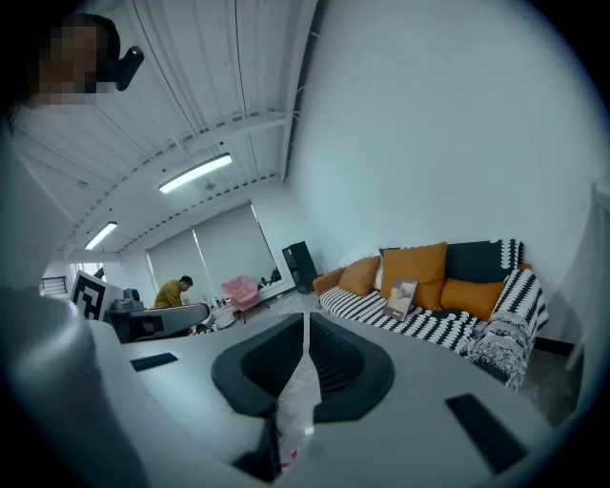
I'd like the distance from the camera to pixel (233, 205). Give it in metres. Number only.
3.218
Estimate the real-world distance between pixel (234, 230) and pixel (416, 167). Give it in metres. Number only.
3.503
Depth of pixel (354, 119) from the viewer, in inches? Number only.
37.5
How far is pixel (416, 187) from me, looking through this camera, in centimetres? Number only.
75.8
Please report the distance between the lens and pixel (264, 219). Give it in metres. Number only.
3.263
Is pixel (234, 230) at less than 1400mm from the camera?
No
